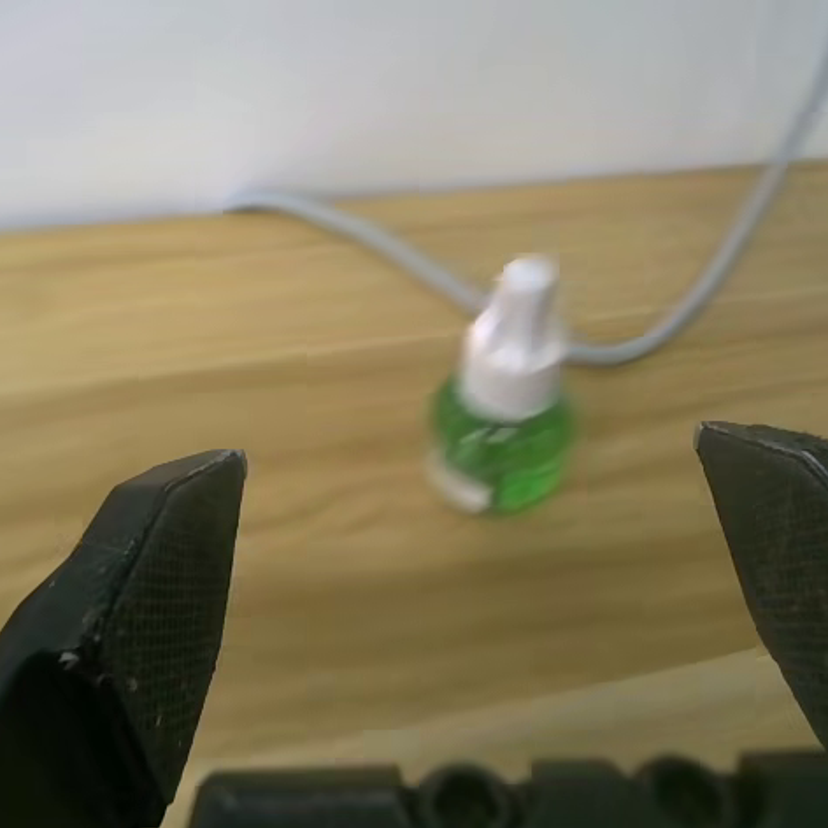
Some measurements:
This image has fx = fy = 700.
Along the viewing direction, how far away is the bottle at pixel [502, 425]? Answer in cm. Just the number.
18
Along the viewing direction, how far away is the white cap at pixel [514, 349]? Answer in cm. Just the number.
17
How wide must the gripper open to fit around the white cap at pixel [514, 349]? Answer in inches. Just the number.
1
